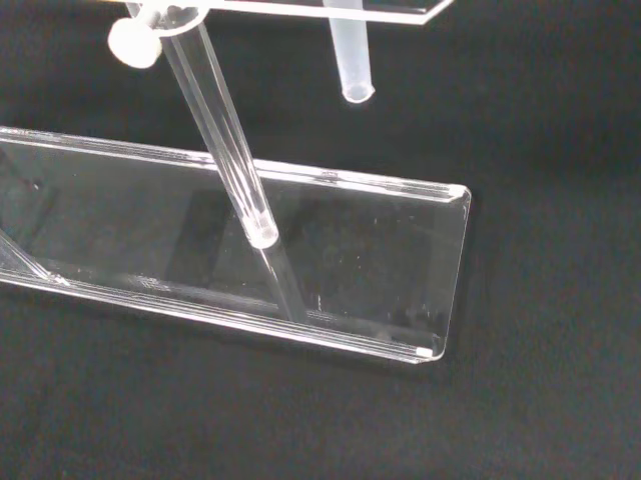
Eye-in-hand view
The stem at x=348, y=55 lies at roughly 18.8 cm from the camera.
The spot at x=574, y=271 lies at roughly 29.0 cm from the camera.
The spot at x=61, y=457 lies at roughly 27.3 cm from the camera.
The spot at x=546, y=253 lies at roughly 29.7 cm from the camera.
The spot at x=593, y=260 lies at roughly 29.2 cm from the camera.
